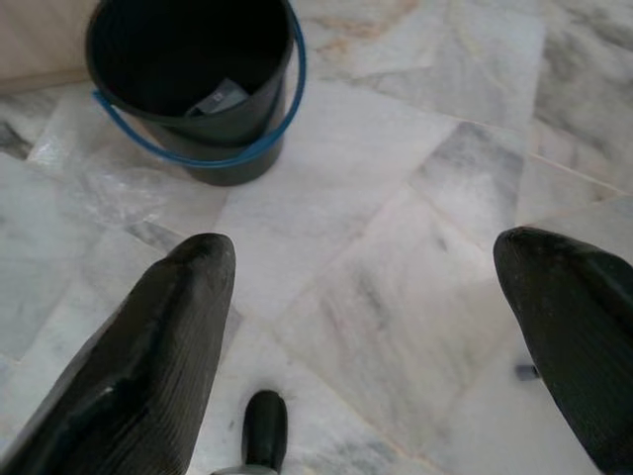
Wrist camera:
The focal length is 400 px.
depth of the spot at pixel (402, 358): 68.2 centimetres
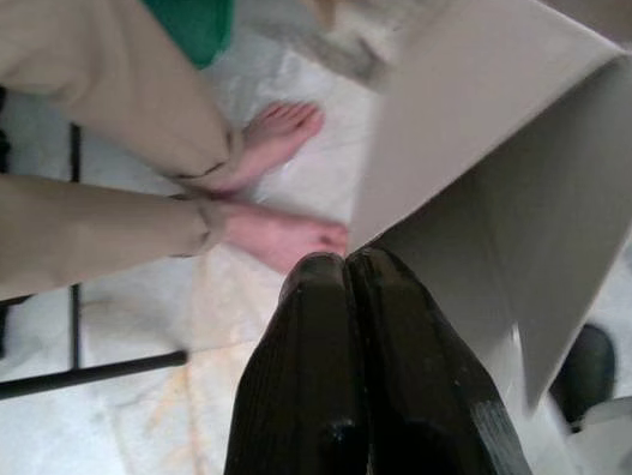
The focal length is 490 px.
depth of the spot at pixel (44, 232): 41.7 centimetres
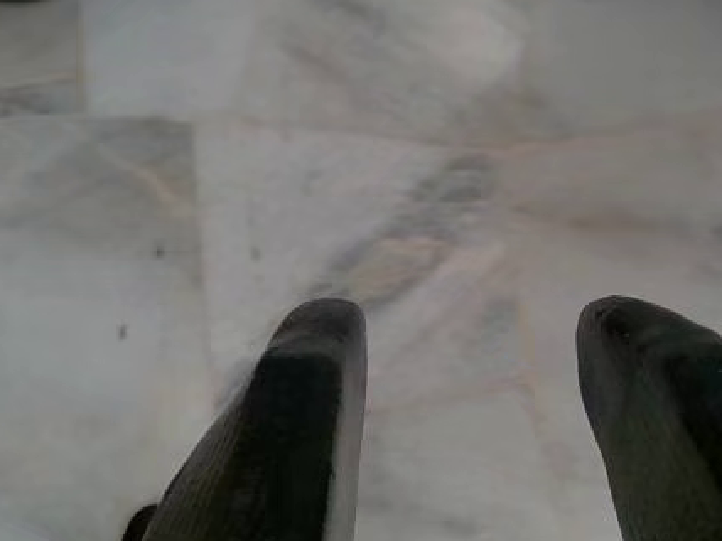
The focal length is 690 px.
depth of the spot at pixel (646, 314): 8.5 centimetres
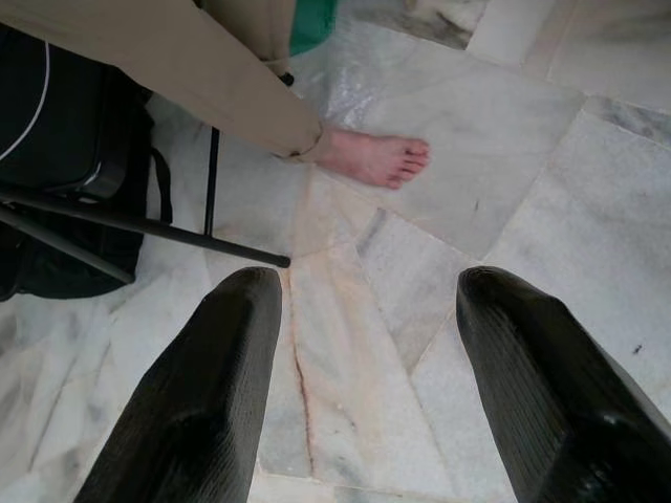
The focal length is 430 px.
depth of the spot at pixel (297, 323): 77.6 centimetres
